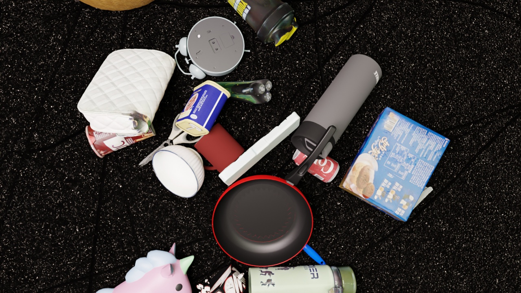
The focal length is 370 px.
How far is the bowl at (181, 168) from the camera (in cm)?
78.8
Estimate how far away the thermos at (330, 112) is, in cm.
80.3
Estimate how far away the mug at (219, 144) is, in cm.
80.9
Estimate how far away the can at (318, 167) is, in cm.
83.7
